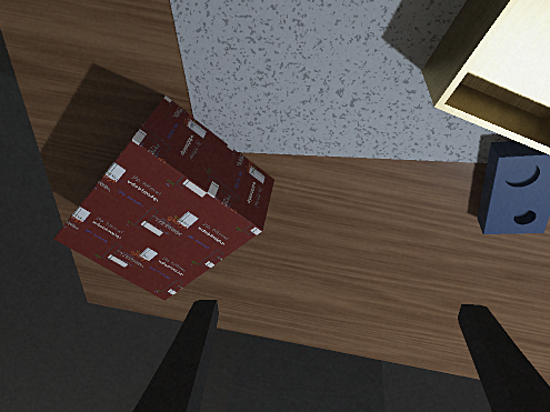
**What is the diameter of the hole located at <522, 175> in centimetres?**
Around 2.4 centimeters.

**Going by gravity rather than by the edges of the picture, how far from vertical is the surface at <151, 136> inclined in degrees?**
Around 0 deg.

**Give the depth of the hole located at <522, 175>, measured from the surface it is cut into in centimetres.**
Around 0.4 centimeters.

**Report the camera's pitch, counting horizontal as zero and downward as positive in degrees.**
Around 46 deg.

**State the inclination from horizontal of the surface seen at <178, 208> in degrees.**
Around 0 deg.

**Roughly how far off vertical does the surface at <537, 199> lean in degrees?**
Around 90 deg.

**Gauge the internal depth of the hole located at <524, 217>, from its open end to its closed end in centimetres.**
Around 0.8 centimeters.

